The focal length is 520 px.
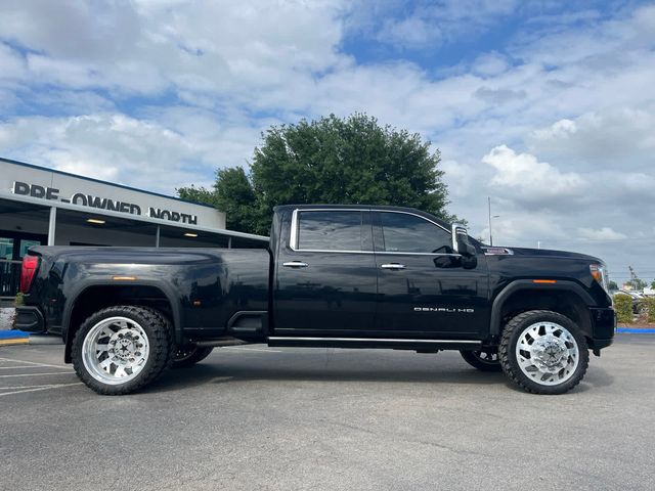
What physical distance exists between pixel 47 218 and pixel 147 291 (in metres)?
14.1

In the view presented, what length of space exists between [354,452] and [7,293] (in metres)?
14.6

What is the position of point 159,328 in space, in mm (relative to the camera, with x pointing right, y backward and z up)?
(-1701, -5266, -843)

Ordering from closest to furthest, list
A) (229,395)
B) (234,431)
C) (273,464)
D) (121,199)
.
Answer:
(273,464) → (234,431) → (229,395) → (121,199)

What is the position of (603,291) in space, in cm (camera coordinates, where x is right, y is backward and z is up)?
(295, -557, -49)

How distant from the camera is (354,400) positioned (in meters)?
4.97

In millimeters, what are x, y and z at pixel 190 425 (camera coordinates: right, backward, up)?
(-1074, -4098, -1412)

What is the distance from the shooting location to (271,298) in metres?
5.44

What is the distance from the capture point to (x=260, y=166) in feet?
93.2

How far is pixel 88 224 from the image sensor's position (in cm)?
1872

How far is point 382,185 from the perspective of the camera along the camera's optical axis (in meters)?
25.8

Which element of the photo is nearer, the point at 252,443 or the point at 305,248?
the point at 252,443

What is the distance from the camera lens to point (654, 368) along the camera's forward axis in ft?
24.2

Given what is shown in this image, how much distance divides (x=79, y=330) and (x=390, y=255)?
327cm

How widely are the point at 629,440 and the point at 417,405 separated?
1.70 metres

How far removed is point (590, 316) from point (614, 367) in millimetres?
2509

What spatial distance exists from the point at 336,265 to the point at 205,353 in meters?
2.50

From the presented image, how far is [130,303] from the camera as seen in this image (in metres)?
5.70

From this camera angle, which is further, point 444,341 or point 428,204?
point 428,204

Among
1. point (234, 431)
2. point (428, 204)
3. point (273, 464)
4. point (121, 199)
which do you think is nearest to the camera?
point (273, 464)

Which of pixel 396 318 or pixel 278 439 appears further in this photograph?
pixel 396 318

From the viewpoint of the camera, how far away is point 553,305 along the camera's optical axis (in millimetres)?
5766

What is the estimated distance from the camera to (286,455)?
340cm
